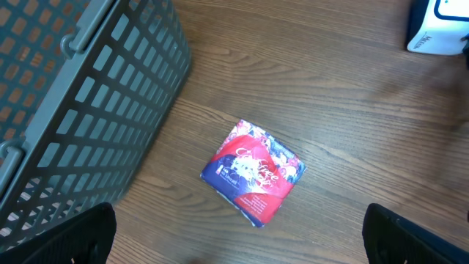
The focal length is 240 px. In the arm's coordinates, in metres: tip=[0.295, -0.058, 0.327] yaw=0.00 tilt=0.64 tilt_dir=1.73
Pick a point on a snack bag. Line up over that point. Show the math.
Snack bag: at (253, 171)
Going straight down, the gripper lands at: (254, 185)
Offset right in the image ≈ -0.003 m
Offset up in the image ≈ 0.020 m
Image right, in the arm's axes = (cos(yaw), sin(yaw)) = (cos(0.00), sin(0.00)) = (1.000, 0.000)
Image up, in the arm's axes = (-sin(yaw), cos(yaw)) = (0.000, 1.000)
Move = offset right × image right + offset up × image up = -0.003 × (1.000, 0.000) + 0.020 × (0.000, 1.000) = (-0.003, 0.020) m
Goal = tip + move = (0.295, -0.058) + (-0.003, 0.020) = (0.292, -0.038) m
Distance to move = √((-0.003)² + 0.020²) = 0.02022 m
Lined up already (within 0.02 m)? 0.02022 ≥ 0.02, so no
